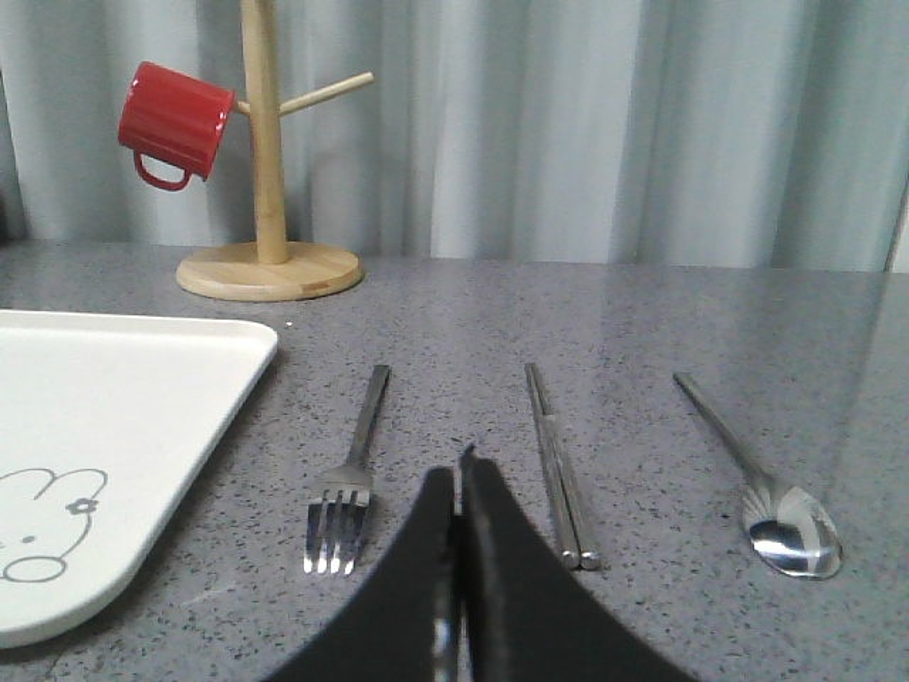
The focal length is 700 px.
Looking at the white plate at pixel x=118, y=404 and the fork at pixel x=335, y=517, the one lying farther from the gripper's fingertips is the white plate.
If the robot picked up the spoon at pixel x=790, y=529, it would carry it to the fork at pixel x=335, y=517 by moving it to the left in the frame.
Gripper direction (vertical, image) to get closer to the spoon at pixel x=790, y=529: down.
